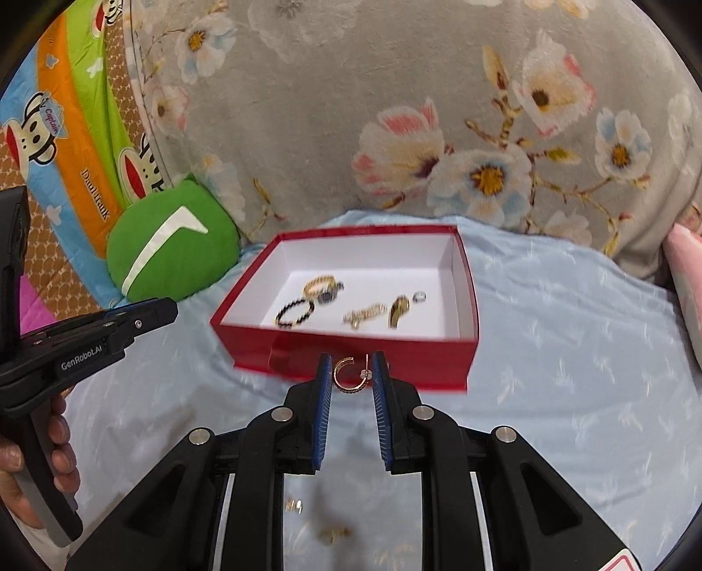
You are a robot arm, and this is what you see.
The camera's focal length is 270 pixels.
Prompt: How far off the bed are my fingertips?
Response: 6.8 inches

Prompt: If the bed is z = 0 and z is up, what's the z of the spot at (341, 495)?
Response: 0.0 inches

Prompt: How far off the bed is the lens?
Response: 11.0 inches

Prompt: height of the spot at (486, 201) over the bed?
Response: 4.8 inches

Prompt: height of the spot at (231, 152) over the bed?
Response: 10.9 inches

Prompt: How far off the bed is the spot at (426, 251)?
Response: 2.2 inches

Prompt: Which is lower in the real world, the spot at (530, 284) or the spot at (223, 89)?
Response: the spot at (530, 284)

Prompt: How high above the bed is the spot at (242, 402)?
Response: 0.0 inches

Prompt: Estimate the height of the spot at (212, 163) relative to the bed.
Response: 10.4 inches

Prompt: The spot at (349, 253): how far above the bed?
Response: 2.0 inches

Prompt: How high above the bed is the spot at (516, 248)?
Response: 2.2 inches

